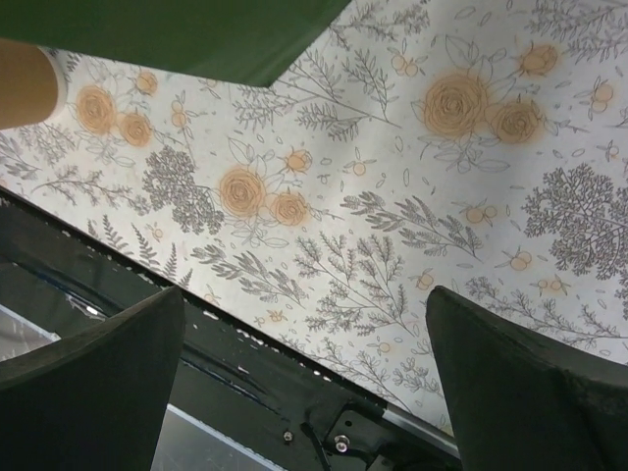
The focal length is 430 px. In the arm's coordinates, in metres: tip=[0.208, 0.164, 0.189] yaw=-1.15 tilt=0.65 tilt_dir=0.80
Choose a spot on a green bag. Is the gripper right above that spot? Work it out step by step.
Green bag: pixel (235, 41)
Going straight down, the gripper lands at: (374, 199)
Gap right in the picture ≈ -0.057 m
Gap up in the picture ≈ 0.096 m
Picture right, in the arm's axes = (cos(yaw), sin(yaw)) = (cos(-1.15), sin(-1.15)) = (0.408, -0.913)
Picture up, in the arm's axes = (-sin(yaw), cos(yaw)) = (0.913, 0.408)
Move = gap right × picture right + gap up × picture up = -0.057 × (0.408, -0.913) + 0.096 × (0.913, 0.408) = (0.064, 0.091) m
Target = tip + move = (0.208, 0.164) + (0.064, 0.091) = (0.272, 0.255) m
Length of the move = √(0.064² + 0.091²) = 0.111 m
Lined up (within 0.02 m)? 0.111 ≥ 0.02, so no
